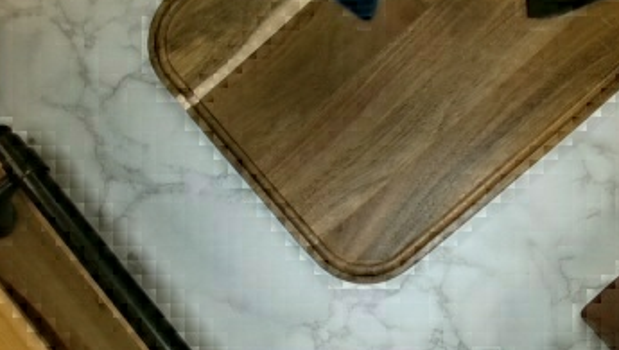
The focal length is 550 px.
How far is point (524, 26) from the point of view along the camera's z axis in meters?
0.437

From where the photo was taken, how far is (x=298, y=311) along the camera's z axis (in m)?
0.471

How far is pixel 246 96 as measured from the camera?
47.0 cm

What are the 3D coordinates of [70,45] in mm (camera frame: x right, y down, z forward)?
(-214, -116, 509)

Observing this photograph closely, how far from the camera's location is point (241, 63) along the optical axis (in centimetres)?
47.1

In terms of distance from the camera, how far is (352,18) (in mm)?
457

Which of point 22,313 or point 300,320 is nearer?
point 22,313

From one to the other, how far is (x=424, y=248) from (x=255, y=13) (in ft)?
0.793

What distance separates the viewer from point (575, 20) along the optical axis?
43.1cm

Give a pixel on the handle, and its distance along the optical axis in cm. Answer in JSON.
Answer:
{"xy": [90, 248], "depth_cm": 40.5}

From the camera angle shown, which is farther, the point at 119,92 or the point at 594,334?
the point at 119,92

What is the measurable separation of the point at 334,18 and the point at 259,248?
0.204 meters

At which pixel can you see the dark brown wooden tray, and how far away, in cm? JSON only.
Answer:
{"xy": [404, 124], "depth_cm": 44.8}

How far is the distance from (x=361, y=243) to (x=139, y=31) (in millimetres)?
270

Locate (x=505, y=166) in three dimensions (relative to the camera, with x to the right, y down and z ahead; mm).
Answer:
(156, -7, 435)

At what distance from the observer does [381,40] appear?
453 millimetres

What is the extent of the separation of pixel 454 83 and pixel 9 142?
34.3cm

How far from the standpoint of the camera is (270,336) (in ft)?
1.555

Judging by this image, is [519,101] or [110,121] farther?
[110,121]
